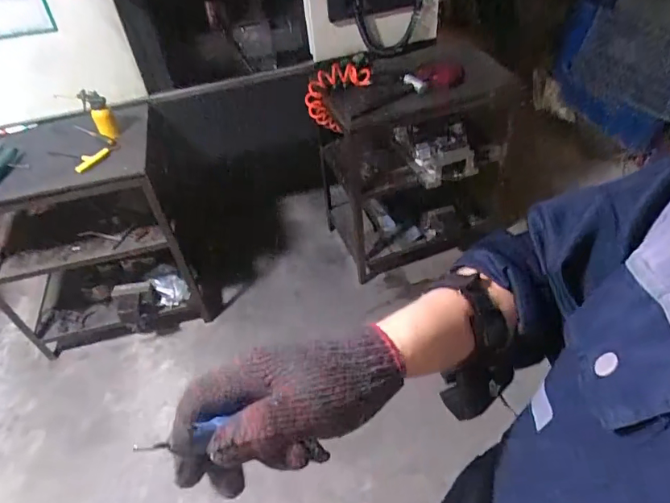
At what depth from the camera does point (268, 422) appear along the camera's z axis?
0.864 feet

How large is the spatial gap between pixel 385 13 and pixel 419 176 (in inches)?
20.26

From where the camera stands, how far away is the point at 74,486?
4.456ft

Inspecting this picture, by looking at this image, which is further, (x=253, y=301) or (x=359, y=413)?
(x=253, y=301)

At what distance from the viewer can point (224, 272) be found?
1949mm

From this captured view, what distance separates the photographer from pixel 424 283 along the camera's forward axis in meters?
1.975

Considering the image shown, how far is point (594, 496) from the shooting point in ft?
0.820

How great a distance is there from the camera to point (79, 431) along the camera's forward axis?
1.407 meters

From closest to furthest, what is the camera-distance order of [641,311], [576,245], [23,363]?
[641,311]
[576,245]
[23,363]

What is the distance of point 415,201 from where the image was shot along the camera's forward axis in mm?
1769

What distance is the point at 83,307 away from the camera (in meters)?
1.765

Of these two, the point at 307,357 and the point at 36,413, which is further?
the point at 36,413

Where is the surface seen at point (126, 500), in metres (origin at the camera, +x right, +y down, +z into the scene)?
(-0.617, 0.737, 1.402)

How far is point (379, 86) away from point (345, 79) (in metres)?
0.144

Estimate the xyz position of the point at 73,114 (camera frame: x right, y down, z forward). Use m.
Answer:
(-0.767, -0.403, 1.387)

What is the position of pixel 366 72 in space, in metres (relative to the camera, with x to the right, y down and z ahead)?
(0.101, -0.584, 1.542)

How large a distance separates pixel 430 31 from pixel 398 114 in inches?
14.64

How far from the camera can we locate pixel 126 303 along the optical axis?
1.635 m

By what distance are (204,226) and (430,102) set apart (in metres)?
1.005

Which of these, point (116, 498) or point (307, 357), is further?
point (116, 498)

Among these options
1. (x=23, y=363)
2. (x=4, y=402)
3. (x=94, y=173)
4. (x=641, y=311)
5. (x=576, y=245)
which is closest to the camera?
(x=641, y=311)

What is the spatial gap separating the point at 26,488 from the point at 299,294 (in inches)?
46.07

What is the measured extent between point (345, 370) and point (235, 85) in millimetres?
1471
